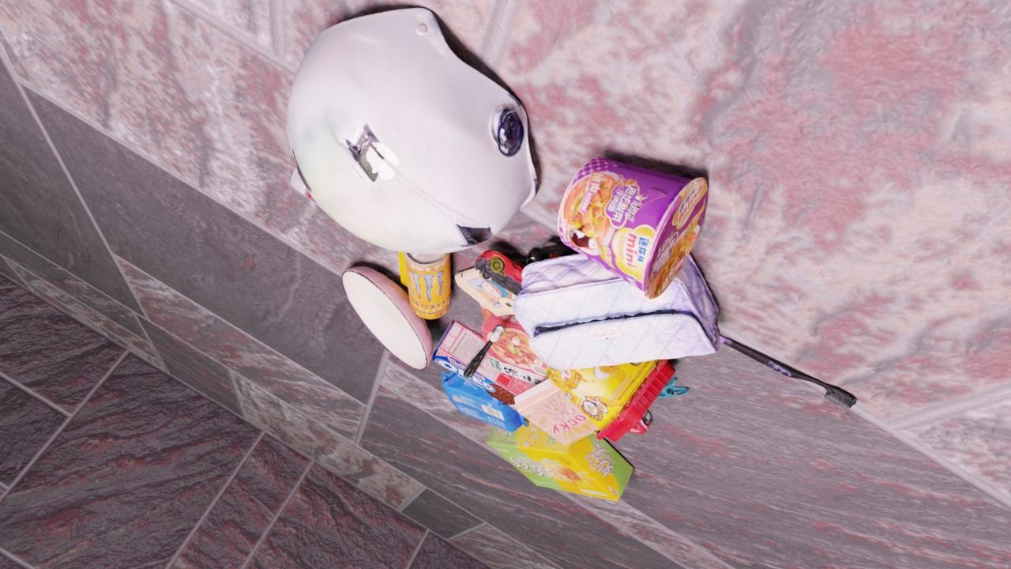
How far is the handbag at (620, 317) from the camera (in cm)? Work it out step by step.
Edge pixels: (515, 317), (712, 297)
Actual size across the line of sight ≈ 20.6 cm
Apparent size = √((712 − 515)² + (317 − 297)²) = 198 px
Focal length ≈ 720 px
Depth = focal length × actual size ÷ apparent size = 720 × 20.6 ÷ 198 = 74.9 cm
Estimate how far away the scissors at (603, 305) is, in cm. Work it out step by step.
Edge pixels: (516, 317), (713, 297)
Actual size across the line of sight ≈ 23.0 cm
Apparent size = √((713 − 516)² + (317 − 297)²) = 198 px
Depth = focal length × actual size ÷ apparent size = 720 × 23.0 ÷ 198 = 83.6 cm
